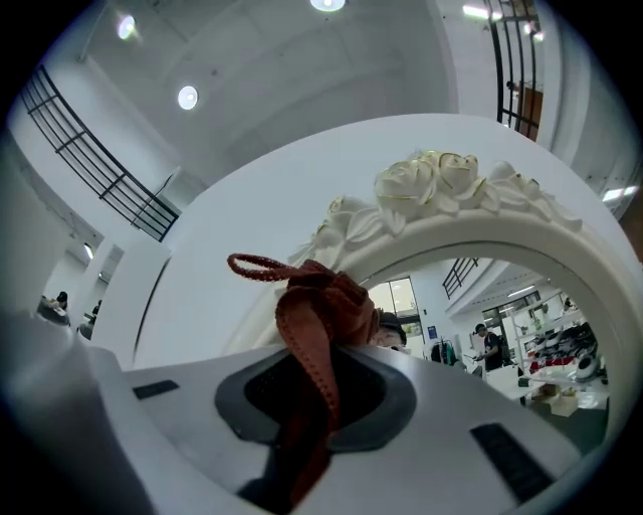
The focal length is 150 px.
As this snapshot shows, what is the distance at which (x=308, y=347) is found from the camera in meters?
0.080

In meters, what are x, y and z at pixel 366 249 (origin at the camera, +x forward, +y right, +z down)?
(0.113, 0.034, -0.008)

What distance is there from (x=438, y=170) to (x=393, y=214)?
5.6 cm

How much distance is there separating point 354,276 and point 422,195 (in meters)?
0.085

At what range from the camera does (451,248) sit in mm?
112

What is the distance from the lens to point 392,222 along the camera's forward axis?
4.30 inches

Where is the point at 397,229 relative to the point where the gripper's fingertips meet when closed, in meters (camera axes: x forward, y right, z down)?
(0.001, 0.065, -0.077)

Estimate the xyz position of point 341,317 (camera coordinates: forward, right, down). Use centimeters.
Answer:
(9.5, 1.3, 3.7)

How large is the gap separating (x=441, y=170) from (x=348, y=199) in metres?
0.083

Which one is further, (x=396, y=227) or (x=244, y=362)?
(x=396, y=227)

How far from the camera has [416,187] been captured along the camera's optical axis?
102mm

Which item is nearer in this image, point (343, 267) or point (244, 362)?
point (244, 362)

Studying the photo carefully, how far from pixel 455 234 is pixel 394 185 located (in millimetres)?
66

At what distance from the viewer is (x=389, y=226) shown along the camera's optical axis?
0.109 metres

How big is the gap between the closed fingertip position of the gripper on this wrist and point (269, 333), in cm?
3.5

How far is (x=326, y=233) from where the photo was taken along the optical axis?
0.396 feet

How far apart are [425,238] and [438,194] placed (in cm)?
3.7

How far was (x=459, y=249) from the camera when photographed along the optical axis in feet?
0.362

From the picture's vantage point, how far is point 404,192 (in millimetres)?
106

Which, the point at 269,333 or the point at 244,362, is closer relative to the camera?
the point at 244,362

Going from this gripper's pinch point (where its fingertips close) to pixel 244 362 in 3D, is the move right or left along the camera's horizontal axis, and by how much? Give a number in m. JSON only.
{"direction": "left", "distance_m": 0.031}

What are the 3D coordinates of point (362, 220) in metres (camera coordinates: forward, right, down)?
(0.116, 0.032, -0.032)

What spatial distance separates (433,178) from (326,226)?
97mm

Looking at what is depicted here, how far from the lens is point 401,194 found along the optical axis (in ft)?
0.350
